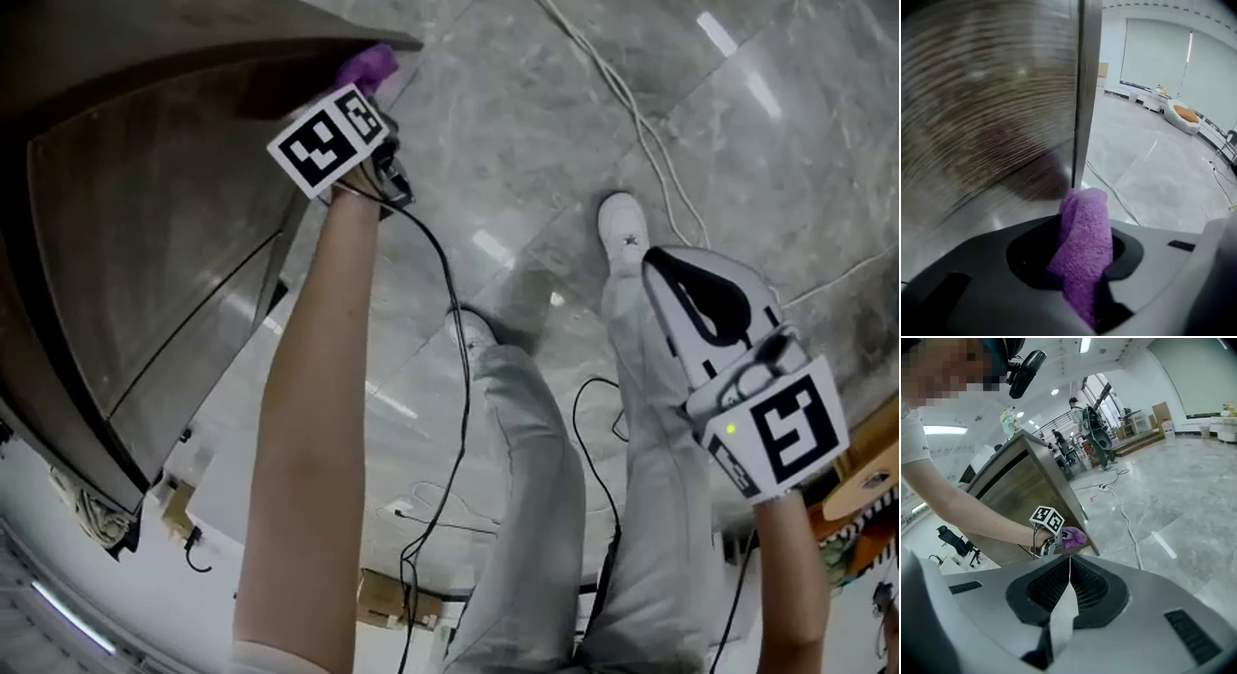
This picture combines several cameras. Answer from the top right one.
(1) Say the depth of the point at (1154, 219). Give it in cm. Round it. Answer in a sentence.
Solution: The point at (1154, 219) sits about 34 cm away.
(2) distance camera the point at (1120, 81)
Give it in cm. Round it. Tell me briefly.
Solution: Somewhere near 222 cm.
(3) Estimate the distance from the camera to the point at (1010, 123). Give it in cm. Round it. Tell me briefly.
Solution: 4 cm.
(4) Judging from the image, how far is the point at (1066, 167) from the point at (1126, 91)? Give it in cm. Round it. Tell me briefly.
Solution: 352 cm or so.
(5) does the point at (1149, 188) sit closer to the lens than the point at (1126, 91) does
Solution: yes
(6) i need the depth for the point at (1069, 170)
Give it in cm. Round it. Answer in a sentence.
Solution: It's 11 cm away.
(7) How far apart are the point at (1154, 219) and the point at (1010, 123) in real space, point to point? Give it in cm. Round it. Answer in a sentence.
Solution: My estimate is 58 cm.
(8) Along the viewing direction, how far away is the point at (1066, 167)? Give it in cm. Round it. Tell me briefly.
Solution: About 10 cm from the camera.
